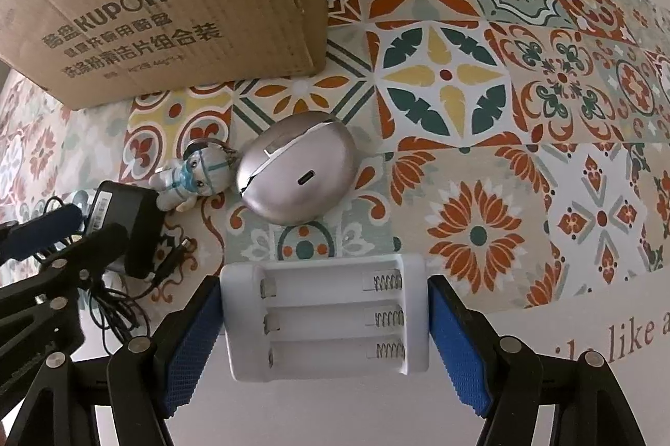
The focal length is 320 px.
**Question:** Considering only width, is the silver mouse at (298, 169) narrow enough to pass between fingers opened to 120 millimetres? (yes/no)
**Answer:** Yes.

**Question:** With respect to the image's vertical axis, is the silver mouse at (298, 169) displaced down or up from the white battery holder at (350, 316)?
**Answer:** Up.

